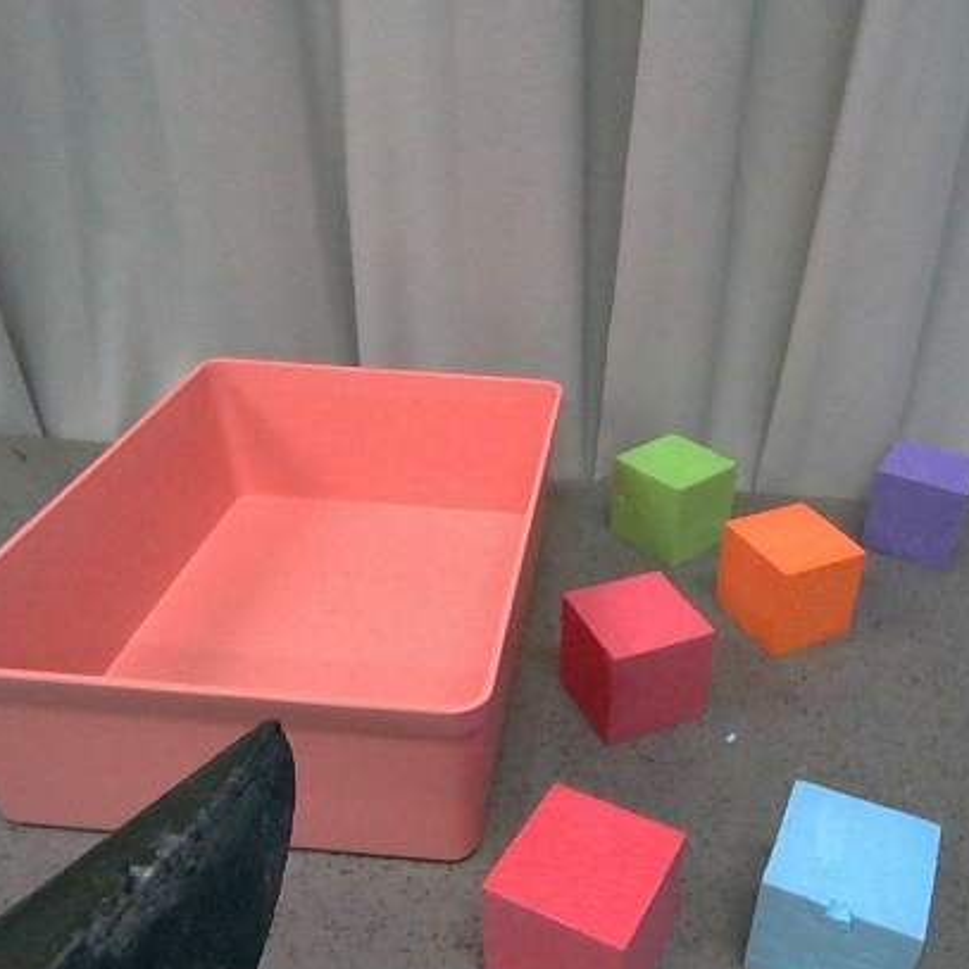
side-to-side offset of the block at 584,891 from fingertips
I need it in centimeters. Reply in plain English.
1.4 cm left to line up with the block at 584,891.
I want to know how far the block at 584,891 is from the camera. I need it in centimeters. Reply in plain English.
It's roughly 34.9 cm from the lens.
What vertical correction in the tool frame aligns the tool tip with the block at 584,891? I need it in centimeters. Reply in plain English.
Nudge it 20.5 cm down.
